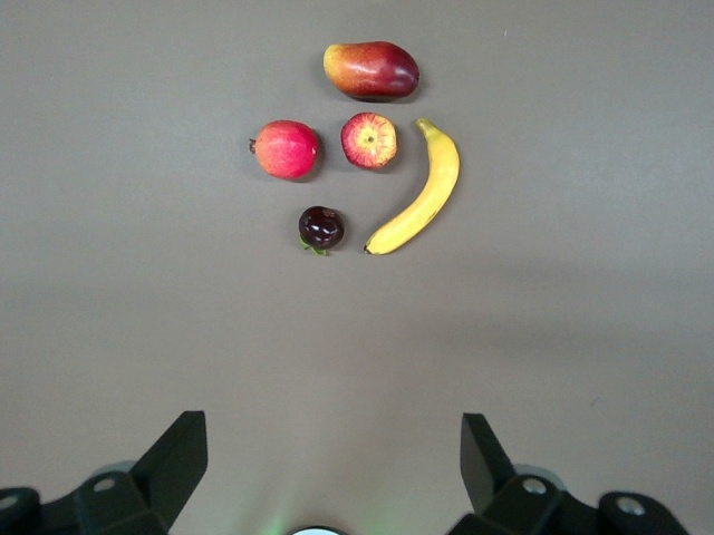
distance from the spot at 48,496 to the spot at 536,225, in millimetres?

Approximately 901 mm.

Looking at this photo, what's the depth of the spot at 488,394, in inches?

Approximately 25.2 in.

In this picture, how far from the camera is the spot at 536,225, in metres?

Approximately 0.594 m.

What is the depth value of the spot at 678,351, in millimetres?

Approximately 609 mm.

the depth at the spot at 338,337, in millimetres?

Approximately 643 mm.

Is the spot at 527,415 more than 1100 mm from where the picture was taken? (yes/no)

No.

